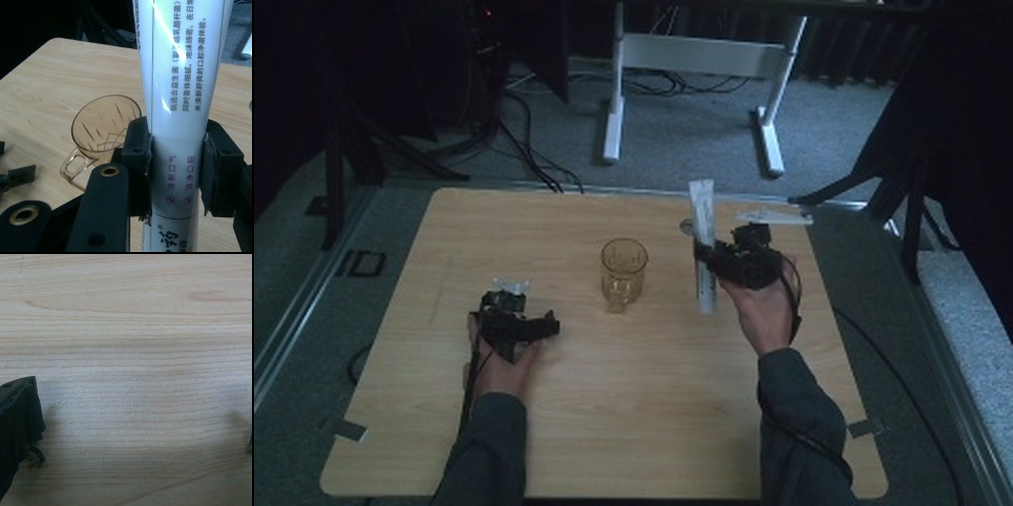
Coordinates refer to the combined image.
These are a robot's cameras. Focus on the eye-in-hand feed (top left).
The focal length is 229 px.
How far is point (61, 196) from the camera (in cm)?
30.6
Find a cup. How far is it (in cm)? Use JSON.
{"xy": [104, 130], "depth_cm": 29.9}
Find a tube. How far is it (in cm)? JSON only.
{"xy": [183, 79], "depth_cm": 7.7}
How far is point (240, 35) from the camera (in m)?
1.453
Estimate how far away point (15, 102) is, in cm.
45.9
